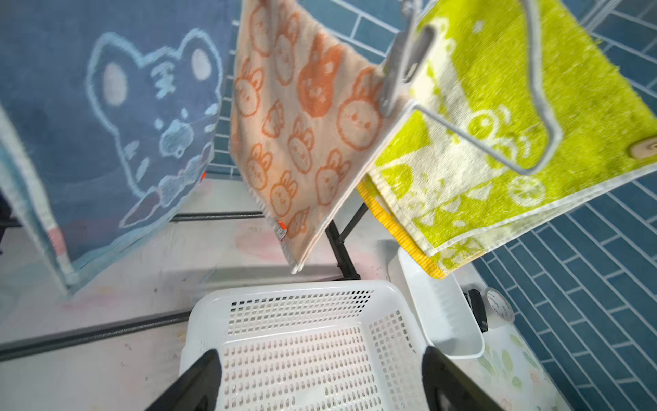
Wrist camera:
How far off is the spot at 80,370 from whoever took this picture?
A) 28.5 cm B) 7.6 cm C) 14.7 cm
A
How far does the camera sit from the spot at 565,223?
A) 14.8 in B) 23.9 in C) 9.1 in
B
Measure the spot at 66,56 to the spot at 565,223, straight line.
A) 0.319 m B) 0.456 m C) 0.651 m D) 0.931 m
D
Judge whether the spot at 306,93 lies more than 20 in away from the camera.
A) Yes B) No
B
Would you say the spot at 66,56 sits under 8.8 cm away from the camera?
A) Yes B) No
B
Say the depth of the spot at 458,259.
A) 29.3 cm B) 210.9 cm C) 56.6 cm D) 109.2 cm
A
